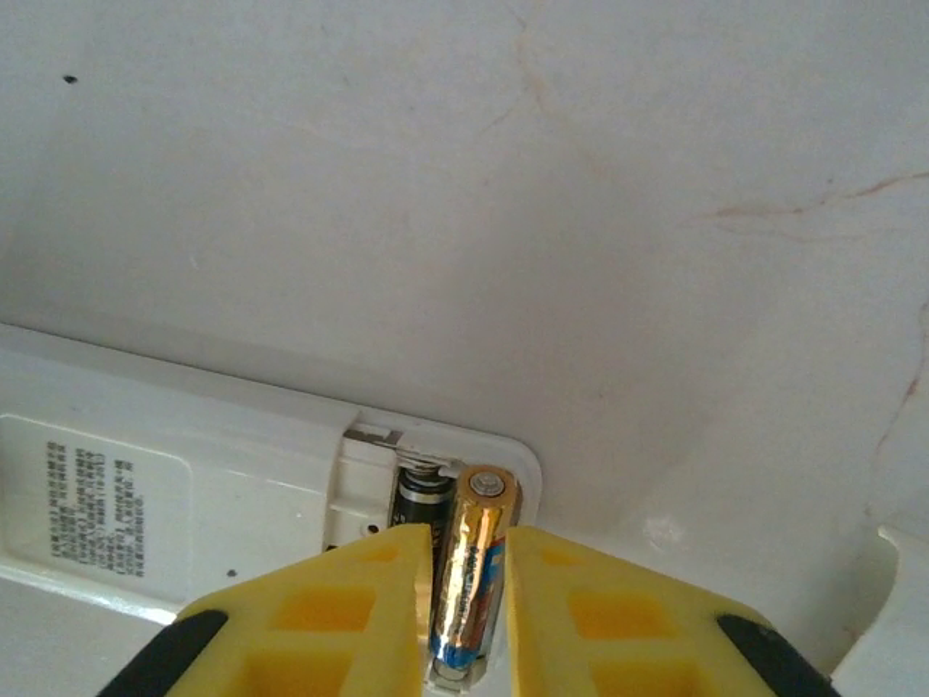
**Question:** If the gripper moves left in the camera's view, relative to the remote control at (190, 437) is it heading away from it or toward it?
**Answer:** Toward it

**Question:** Suppose the held battery at (472, 581) leans over sideways onto the remote control at (190, 437). Which side of the held battery at (472, 581) should be propped, right or left, camera's view?
**Answer:** Left

